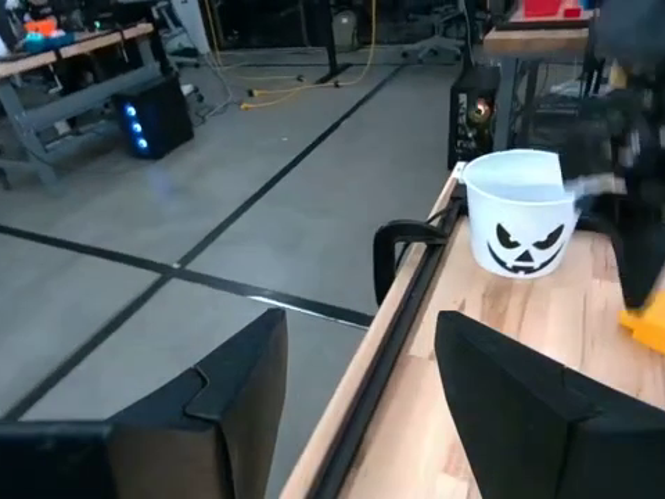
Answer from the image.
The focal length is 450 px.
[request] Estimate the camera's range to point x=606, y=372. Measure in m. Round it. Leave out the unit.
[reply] 0.44
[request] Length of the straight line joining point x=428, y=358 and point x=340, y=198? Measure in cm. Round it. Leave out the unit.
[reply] 211
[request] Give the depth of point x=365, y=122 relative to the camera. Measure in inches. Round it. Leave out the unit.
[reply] 137
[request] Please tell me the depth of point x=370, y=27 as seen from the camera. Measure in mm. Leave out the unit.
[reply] 4766
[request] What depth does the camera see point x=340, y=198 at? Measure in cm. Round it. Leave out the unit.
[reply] 255
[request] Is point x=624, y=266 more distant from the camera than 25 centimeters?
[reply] yes
